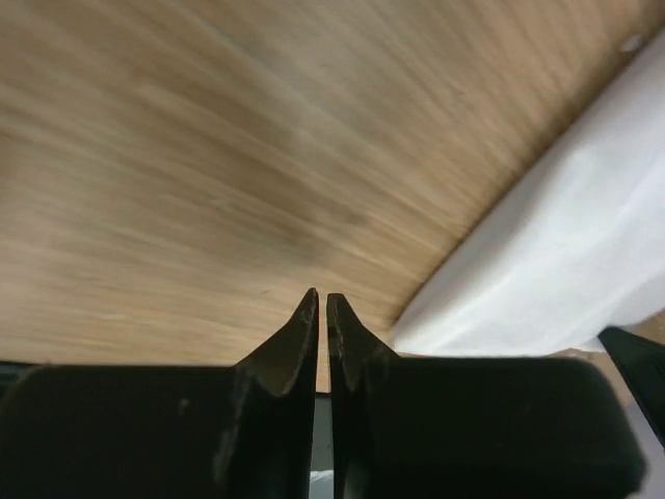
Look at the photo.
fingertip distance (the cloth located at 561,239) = 11 centimetres
